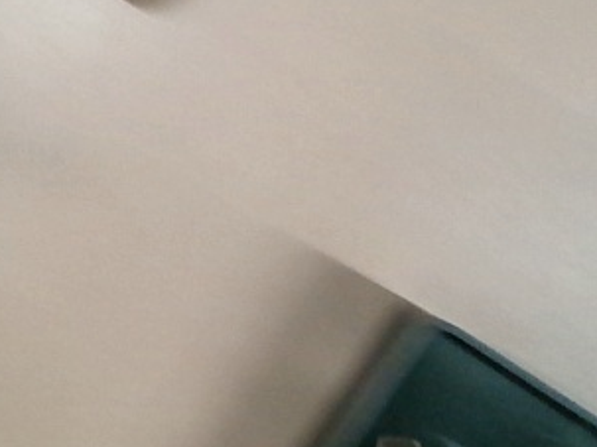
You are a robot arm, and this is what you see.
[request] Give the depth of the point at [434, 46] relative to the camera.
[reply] 47.4cm.
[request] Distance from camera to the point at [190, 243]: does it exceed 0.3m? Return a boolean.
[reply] True
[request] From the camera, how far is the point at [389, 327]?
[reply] 49.0cm.
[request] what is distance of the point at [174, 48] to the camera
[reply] 47.0cm.
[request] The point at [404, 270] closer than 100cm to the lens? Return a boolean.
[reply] True
